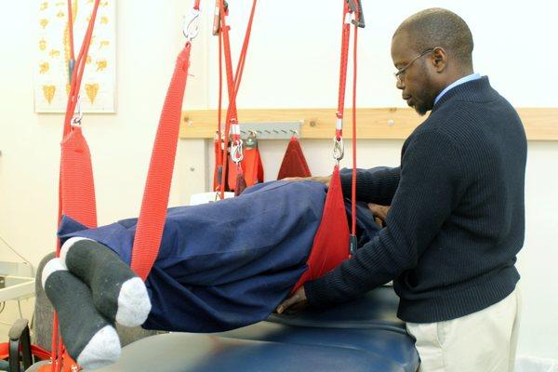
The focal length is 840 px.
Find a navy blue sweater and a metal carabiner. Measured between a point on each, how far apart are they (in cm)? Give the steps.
Navy blue sweater: pixel (444, 213), depth ≈ 215.8 cm
Metal carabiner: pixel (192, 25), depth ≈ 185.9 cm
Offset in the image plane ≈ 74.7 cm
Depth offset = 215.8 - 185.9 = 29.9 cm
Straight-line distance = sqrt(offset in the image plane^2 + depth offset^2) = sqrt(74.7^2 + 29.9^2) = 80.5 cm
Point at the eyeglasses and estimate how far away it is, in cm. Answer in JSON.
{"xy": [406, 66], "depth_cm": 239.2}
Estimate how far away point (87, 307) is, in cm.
161.7
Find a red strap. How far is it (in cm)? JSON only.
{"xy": [161, 172], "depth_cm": 178.6}
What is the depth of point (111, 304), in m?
1.583
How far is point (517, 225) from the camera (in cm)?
229.9
